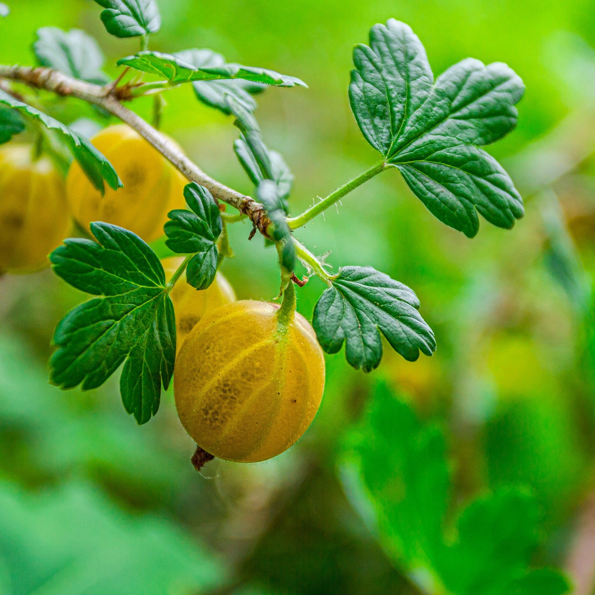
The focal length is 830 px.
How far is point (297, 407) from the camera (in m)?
0.096
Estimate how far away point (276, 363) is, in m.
0.095
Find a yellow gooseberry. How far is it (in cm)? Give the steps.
Pixel: (248, 381)
Opposite edges: (220, 457), (276, 305)
Apparent size = sqrt((276 - 220)^2 + (457 - 305)^2) = 162 px
True size ≈ 1.9 cm
Depth = focal length * true size / apparent size = 830 * 1.9 / 162 = 9.7 cm
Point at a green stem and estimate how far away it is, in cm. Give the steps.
Pixel: (335, 197)
Opposite edges: (290, 227), (385, 164)
Apparent size = sqrt((385 - 290)^2 + (227 - 164)^2) = 114 px
True size ≈ 1.3 cm
Depth = focal length * true size / apparent size = 830 * 1.3 / 114 = 9.5 cm
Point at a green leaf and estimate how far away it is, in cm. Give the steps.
Pixel: (438, 126)
Opposite edges: (370, 29), (512, 226)
Apparent size = sqrt((512 - 370)^2 + (226 - 29)^2) = 243 px
True size ≈ 2.9 cm
Depth = focal length * true size / apparent size = 830 * 2.9 / 243 = 9.9 cm
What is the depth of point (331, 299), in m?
0.094
